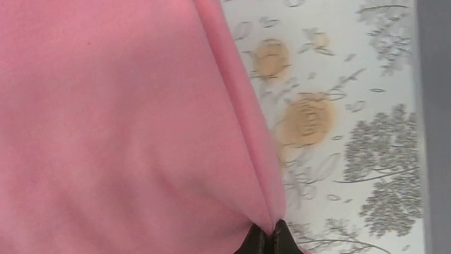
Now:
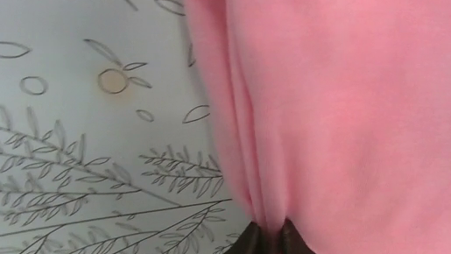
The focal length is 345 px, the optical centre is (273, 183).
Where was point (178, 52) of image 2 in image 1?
out of view
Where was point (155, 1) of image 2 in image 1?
out of view
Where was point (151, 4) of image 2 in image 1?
out of view
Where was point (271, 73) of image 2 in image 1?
out of view
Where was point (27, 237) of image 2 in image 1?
out of view
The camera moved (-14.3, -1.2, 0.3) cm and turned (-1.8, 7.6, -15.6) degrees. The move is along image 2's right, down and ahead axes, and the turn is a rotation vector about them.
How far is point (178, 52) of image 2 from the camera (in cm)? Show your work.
Match in image 1: out of view, so can't triangulate
Depth by eye: about 11.4 cm
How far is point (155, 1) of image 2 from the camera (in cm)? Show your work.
Match in image 1: out of view, so can't triangulate
Depth by eye: about 10.6 cm
